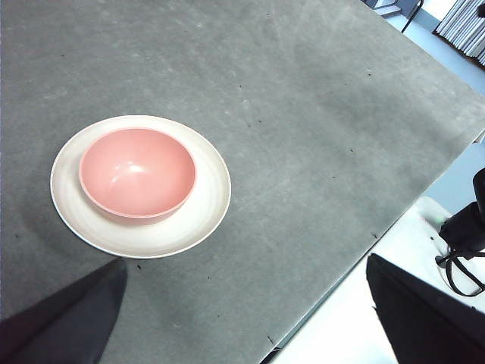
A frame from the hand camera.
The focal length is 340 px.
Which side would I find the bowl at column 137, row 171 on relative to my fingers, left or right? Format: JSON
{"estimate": "left"}
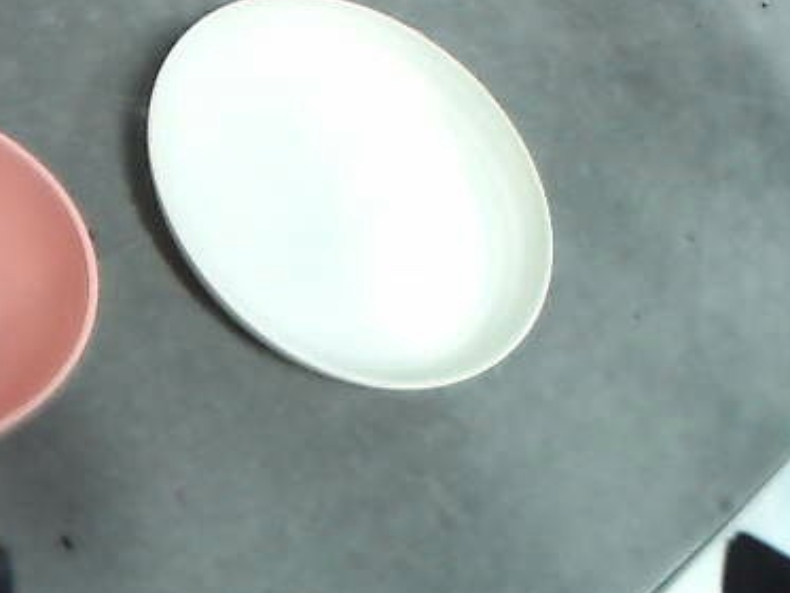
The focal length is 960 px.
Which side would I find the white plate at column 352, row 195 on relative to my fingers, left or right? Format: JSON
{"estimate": "left"}
